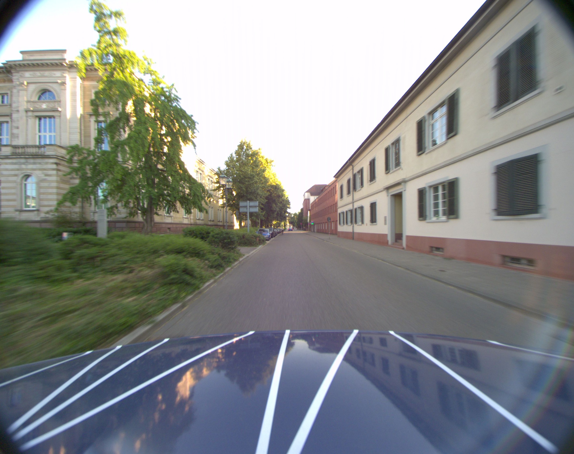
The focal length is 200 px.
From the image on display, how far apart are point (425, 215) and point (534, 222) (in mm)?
4231

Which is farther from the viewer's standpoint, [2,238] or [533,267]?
[533,267]

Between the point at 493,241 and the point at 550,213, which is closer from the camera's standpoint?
the point at 550,213

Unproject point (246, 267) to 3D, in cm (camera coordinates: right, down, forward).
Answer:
(-176, 162, 856)

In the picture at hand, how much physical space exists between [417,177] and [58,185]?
30.3m

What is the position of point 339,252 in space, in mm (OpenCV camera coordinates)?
(3302, 1491, 12859)

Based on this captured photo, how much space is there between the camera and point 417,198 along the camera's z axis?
10507mm

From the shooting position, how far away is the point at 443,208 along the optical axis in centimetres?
904

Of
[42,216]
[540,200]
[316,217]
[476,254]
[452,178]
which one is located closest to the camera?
[540,200]

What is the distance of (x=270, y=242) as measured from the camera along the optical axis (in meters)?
22.5

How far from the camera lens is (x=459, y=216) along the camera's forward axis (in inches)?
310

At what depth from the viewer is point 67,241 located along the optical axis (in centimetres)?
626

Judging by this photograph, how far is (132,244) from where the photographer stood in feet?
22.9

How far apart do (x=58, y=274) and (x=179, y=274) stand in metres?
2.94

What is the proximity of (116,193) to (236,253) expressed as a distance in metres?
15.0

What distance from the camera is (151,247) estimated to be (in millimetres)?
7014

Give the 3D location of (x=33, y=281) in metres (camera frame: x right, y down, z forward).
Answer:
(-5.45, 1.11, 4.31)

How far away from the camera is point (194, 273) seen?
5839 millimetres

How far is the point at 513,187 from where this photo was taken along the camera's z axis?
5.90m

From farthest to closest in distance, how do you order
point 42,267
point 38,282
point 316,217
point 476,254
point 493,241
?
point 316,217, point 476,254, point 493,241, point 42,267, point 38,282

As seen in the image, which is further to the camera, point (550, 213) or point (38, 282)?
point (550, 213)

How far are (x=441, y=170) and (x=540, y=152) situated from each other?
11.2 ft

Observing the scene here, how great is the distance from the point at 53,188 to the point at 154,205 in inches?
485
